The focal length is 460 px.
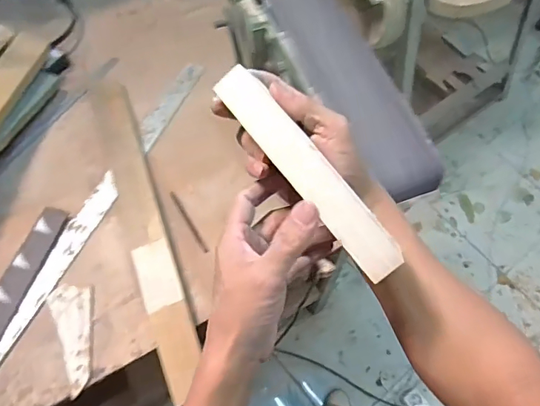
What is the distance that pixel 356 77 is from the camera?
66.6 cm

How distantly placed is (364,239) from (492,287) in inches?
55.57

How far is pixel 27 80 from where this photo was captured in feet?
3.00

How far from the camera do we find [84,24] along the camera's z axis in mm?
1046

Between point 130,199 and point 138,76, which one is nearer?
point 130,199

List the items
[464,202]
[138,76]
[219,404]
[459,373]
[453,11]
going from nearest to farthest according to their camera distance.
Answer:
[219,404]
[459,373]
[138,76]
[453,11]
[464,202]

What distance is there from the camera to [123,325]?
746 millimetres

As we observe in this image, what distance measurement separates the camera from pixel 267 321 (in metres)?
0.32

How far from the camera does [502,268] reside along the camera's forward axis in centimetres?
155.3

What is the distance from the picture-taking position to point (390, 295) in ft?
1.30

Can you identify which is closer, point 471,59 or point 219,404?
point 219,404

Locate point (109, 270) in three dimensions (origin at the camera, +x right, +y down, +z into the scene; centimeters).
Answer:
(-26.3, 11.3, 77.4)

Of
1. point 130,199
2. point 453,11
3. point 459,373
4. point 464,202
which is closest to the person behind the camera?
point 459,373

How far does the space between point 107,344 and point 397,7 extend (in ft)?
2.97

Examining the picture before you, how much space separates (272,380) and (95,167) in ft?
2.73

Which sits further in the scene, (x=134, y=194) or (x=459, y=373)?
(x=134, y=194)

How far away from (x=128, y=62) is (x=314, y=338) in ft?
3.00

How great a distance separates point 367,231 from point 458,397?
0.574ft

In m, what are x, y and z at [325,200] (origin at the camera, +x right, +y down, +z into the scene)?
(0.041, -0.001, 0.340)

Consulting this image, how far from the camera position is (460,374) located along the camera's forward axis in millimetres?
377

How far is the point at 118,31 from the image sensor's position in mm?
1069

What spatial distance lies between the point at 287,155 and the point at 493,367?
0.24 metres

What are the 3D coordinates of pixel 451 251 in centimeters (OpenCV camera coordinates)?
(64.0, 17.5, 159.6)
